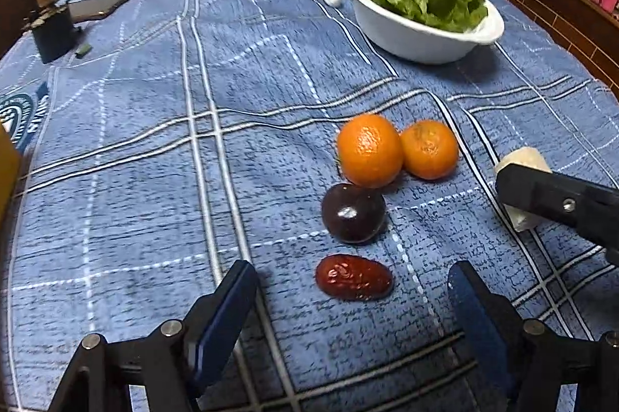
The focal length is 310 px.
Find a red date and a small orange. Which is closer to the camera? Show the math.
Red date: pixel (346, 277), depth ≈ 11.3 cm
Small orange: pixel (368, 142), depth ≈ 14.1 cm
Compare the depths: 11.3 < 14.1
Closer to the camera: red date
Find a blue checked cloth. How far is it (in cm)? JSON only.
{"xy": [180, 151], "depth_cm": 15.4}
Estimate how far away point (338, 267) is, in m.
0.11
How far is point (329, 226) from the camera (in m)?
0.13
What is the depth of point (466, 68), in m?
0.26
